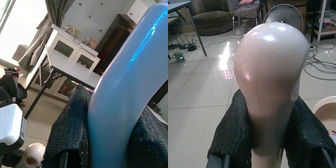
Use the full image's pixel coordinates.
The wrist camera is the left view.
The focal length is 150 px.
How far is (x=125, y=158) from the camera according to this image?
64 mm

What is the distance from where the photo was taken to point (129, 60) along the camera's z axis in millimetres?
60

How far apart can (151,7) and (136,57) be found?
0.025m

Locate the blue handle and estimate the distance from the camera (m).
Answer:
(137,90), 0.059 m

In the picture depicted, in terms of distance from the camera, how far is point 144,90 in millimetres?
60

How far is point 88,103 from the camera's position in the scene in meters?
0.073

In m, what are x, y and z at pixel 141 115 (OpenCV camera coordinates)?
(0.024, 0.014, 0.062)

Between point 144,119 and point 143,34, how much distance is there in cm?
3.5

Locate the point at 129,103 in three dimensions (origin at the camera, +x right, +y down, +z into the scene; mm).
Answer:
(18, 8, 60)

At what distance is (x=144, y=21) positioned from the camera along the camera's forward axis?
0.202ft

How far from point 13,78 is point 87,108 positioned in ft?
3.744

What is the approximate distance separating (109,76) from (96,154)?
0.112 feet

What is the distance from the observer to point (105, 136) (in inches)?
2.44

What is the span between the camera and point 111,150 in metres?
0.062

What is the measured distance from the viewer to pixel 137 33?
0.202 feet
